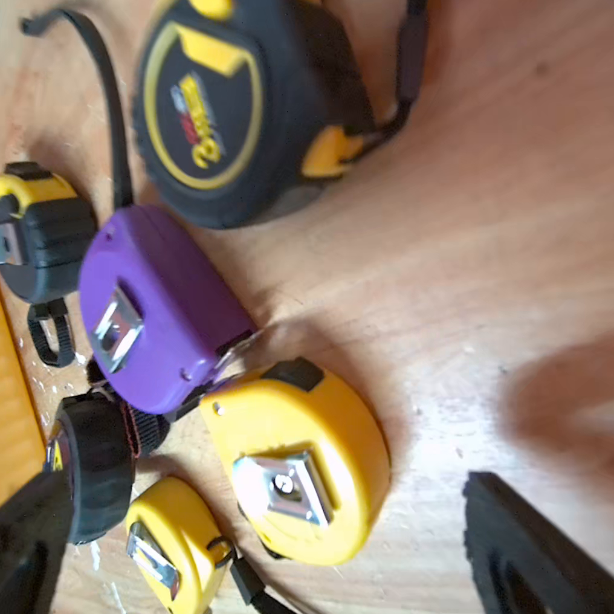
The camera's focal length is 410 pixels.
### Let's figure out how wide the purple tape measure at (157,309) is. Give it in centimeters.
5.9 centimeters.

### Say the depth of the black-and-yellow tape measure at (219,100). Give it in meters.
0.097 meters.

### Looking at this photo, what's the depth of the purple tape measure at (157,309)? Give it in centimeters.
14.3 centimeters.

